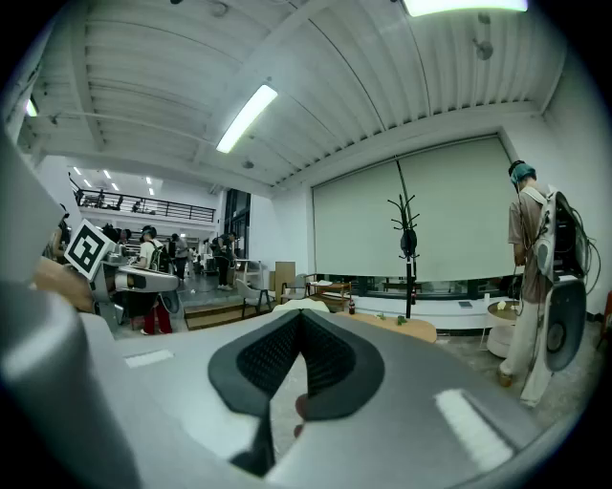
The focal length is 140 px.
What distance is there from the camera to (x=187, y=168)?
2.021 m

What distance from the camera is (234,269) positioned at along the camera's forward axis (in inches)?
142.97

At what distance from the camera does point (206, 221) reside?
265.21 inches

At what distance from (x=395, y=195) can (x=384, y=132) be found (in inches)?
38.23

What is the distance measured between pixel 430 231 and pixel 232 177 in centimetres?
353.0

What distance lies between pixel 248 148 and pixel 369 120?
1882 millimetres

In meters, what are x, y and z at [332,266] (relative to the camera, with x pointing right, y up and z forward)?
(0.514, -0.537, 2.512)

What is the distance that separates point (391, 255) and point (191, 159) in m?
3.655

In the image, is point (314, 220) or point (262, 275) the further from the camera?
point (262, 275)

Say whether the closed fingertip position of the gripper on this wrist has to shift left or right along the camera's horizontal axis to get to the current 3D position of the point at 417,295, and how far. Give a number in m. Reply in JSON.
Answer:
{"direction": "right", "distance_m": 1.613}

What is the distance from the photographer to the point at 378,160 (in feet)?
6.676

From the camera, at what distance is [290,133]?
1837 mm

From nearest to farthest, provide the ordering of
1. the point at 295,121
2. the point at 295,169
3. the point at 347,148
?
the point at 295,121 < the point at 347,148 < the point at 295,169

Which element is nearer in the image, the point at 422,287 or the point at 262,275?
the point at 422,287

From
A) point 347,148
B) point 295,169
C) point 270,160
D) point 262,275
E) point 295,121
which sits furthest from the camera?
point 262,275

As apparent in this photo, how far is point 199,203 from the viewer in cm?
646.5

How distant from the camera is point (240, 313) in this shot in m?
2.154

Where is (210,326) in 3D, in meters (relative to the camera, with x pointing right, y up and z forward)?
(-1.315, -1.276, 1.664)

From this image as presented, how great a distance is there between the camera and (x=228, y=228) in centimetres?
650.5

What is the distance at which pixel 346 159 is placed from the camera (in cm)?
212.6

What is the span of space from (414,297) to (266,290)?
6.526ft

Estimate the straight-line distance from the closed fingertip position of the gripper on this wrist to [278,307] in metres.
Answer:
2.125

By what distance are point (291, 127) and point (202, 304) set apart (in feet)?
10.470

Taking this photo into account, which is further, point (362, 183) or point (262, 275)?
point (262, 275)

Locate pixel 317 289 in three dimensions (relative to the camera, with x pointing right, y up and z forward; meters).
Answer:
(0.259, -0.943, 2.470)

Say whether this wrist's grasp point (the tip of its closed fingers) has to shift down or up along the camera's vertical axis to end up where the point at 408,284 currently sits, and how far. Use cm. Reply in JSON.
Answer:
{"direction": "down", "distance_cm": 44.8}

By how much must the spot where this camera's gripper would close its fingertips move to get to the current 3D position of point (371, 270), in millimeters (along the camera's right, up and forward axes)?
(1038, -463, 1938)
